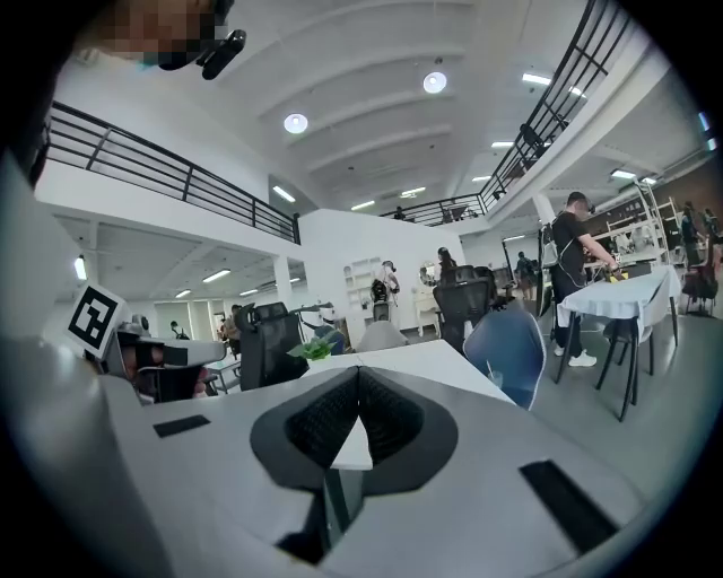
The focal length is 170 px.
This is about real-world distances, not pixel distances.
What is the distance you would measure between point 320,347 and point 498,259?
18.415ft

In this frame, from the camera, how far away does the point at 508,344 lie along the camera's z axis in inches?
26.52

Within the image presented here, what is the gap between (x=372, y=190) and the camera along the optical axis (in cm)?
605.1

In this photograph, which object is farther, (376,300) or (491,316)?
(376,300)

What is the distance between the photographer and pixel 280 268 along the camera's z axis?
347.9cm

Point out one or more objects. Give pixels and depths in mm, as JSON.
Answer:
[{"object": "cup", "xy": [495, 374], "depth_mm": 684}]

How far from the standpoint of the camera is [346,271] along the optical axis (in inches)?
151.11

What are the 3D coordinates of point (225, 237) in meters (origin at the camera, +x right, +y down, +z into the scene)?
(-2.225, -0.790, 2.283)

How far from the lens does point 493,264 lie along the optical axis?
427.0 centimetres

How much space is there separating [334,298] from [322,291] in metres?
0.354

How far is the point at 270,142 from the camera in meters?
3.348

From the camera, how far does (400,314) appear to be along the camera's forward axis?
138.00 inches

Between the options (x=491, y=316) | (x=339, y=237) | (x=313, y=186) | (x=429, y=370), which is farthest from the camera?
(x=313, y=186)

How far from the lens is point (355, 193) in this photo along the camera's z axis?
6.119 metres

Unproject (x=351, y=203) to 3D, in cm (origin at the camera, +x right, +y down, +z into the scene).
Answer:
(-43.0, -337.5, 656.9)

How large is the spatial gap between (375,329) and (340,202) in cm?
621.2

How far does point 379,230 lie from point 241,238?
2777 mm

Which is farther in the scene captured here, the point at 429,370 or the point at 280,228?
the point at 280,228
